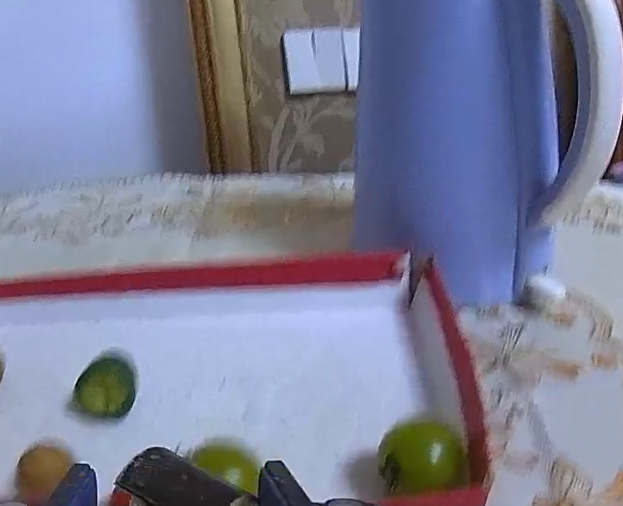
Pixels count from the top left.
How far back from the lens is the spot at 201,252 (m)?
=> 0.480 m
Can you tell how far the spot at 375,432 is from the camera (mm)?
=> 276 mm
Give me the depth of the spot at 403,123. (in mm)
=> 370 mm
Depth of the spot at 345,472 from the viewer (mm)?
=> 253 mm
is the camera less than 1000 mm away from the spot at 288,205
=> yes
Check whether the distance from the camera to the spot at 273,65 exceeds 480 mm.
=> yes
